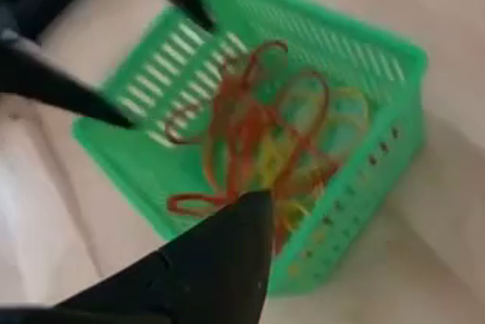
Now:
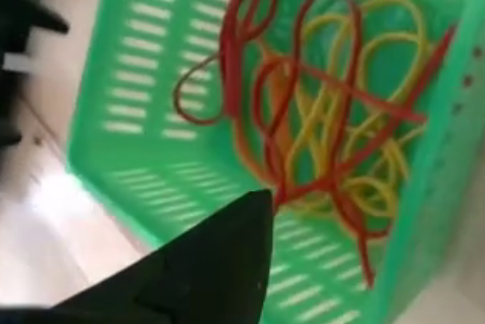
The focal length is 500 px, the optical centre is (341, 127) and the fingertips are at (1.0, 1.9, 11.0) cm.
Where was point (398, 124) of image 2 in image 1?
[329, 175]
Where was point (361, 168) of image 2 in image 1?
[293, 198]
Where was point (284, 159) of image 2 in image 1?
[239, 178]
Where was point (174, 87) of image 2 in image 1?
[167, 115]
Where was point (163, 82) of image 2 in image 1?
[160, 107]
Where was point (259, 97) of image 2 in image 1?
[238, 130]
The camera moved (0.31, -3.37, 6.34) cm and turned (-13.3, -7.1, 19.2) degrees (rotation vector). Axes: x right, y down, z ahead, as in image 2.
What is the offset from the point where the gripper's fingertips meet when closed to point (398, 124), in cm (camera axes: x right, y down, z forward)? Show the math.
Same point in image 1: (329, 175)
Lens distortion: small
With the camera's turn undone = (329, 175) rotated by (13.3, 7.1, -19.2) degrees = (387, 51)
Disparity in y = 51 - 124 = -73 px
Pixels from centre = 51 - 127 = -76 px
Depth = (focal length * move down - pixels from centre * move ahead) / disparity = (500 * (-3.37) - (-76) * 6.34) / (-73) = (-1685 - (-481.84)) / (-73) = -1203.16 / (-73) = 16.5 cm
Right of the camera = (x - centre x) * depth / focal length = (398 - 341) * 16.5 / 500 = 1.9 cm
Down from the camera = (y - centre y) * depth / focal length = (124 - 127) * 16.5 / 500 = -0.1 cm
Offset = (right, down, depth) - fingertips = (1.9, -0.1, 16.5) - (1.0, 1.9, 11.0) = (0.9, -2.0, 5.5) cm
Between the fingers? no
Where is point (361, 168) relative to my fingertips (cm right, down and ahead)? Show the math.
Same point in image 1: (293, 198)
Lens distortion: small
With the camera's turn undone = (293, 198) rotated by (13.3, 7.1, -19.2) degrees = (361, 85)
Disparity in y = 85 - 168 = -83 px
Pixels from centre = 85 - 127 = -42 px
Depth = (focal length * move down - pixels from centre * move ahead) / disparity = (500 * (-3.37) - (-42) * 6.34) / (-83) = (-1685 - (-266.28)) / (-83) = -1418.72 / (-83) = 17.1 cm
Right of the camera = (x - centre x) * depth / focal length = (361 - 341) * 17.1 / 500 = 0.7 cm
Down from the camera = (y - centre y) * depth / focal length = (168 - 127) * 17.1 / 500 = 1.4 cm
Offset = (right, down, depth) - fingertips = (0.7, 1.4, 17.1) - (1.0, 1.9, 11.0) = (-0.3, -0.5, 6.1) cm
Between the fingers? no
